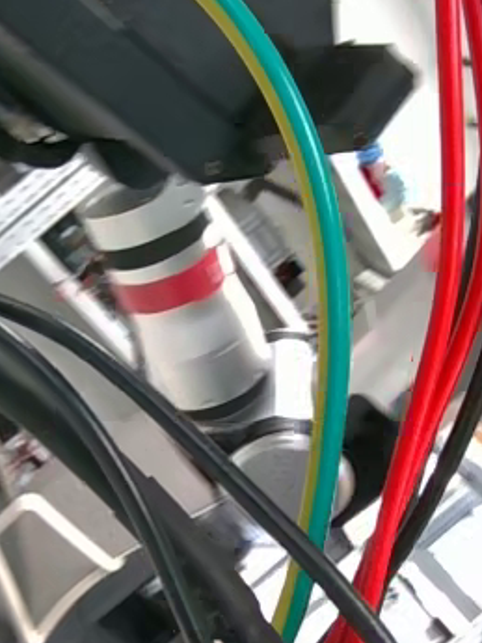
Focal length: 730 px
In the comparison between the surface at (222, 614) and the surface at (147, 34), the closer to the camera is the surface at (222, 614).
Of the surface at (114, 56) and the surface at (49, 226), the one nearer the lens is the surface at (114, 56).
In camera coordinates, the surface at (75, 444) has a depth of 8.6 centimetres.
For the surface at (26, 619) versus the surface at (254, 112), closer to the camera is the surface at (254, 112).
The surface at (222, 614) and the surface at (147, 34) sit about 15.9 centimetres from each other.
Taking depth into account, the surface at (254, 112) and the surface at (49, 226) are 217.0 centimetres apart.
